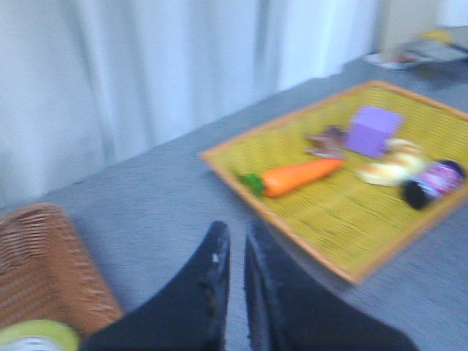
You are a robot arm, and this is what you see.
(1) Wider than 97 millimetres? I mean the purple block.
Solution: No
(2) Need the farther of the yellow basket at (352, 223) and the brown basket at (51, 281) from the camera.
Solution: yellow basket
